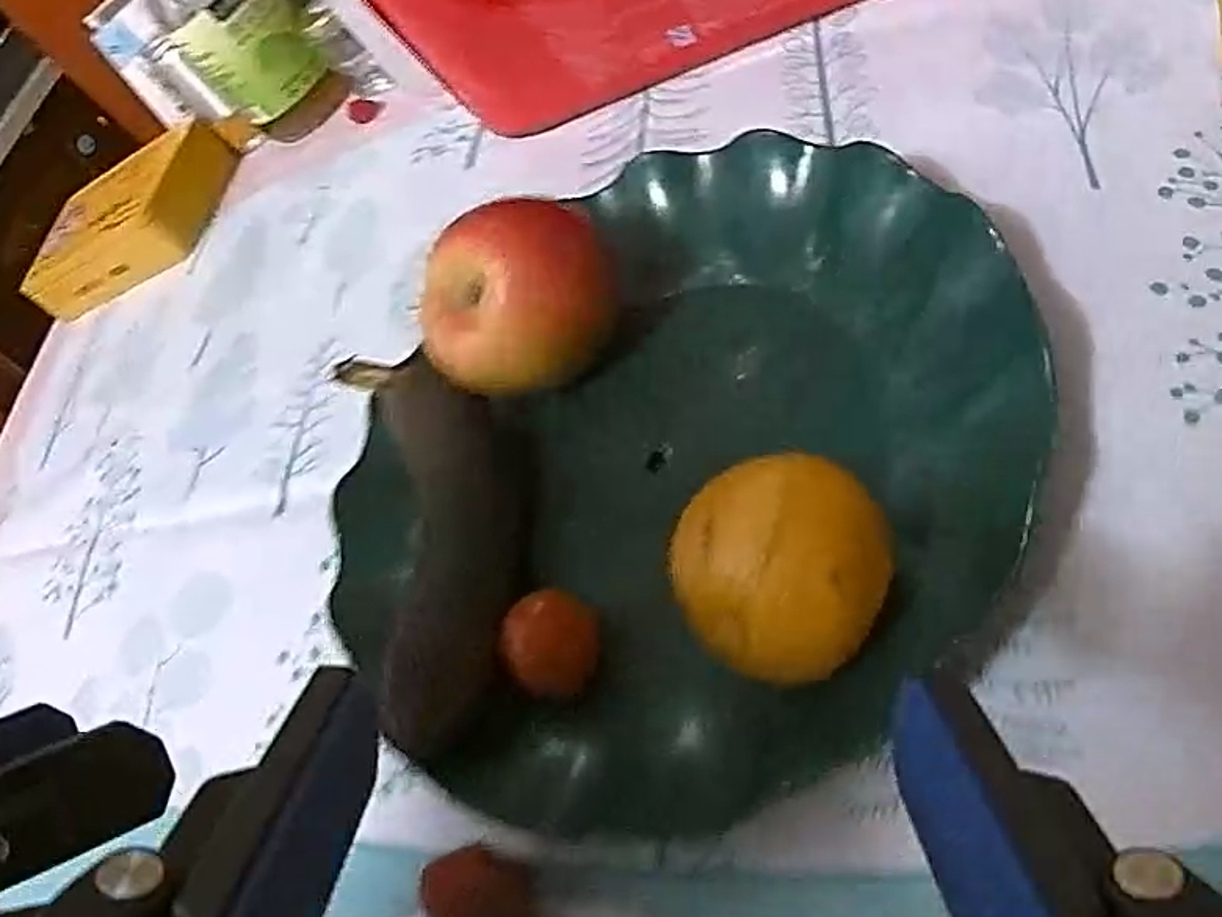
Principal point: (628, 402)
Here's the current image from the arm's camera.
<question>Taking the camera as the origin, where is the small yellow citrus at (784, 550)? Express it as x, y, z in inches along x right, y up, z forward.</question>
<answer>(1.3, -1.1, 8.4)</answer>
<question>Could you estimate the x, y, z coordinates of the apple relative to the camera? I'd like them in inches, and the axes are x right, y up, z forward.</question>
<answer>(-1.5, 2.0, 11.9)</answer>
